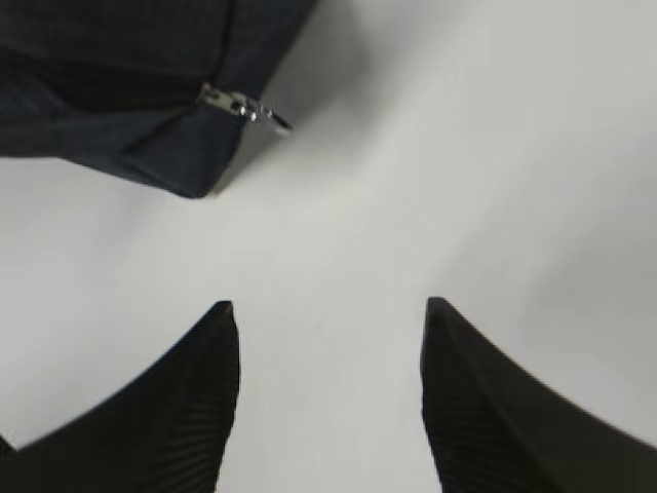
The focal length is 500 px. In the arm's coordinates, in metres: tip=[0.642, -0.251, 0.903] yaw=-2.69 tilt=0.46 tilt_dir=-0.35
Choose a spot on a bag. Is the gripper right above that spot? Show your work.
Bag: at (103, 83)
Going straight down, the gripper lands at: (405, 255)
Error right in the picture ~ -0.061 m
Error up in the picture ~ 0.062 m
Picture right, in the arm's axes = (cos(yaw), sin(yaw)) = (cos(-2.69), sin(-2.69)) = (-0.900, -0.436)
Picture up, in the arm's axes = (-sin(yaw), cos(yaw)) = (0.436, -0.900)
Move = error right * picture right + error up * picture up = -0.061 * (-0.900, -0.436) + 0.062 * (0.436, -0.900) = (0.082, -0.029) m
New position = tip + move = (0.642, -0.251) + (0.082, -0.029) = (0.724, -0.280) m
Distance to move = sqrt(0.082**2 + (-0.029)**2) = 0.087 m
Lined up (within 0.02 m)? 0.087 >= 0.02, so no
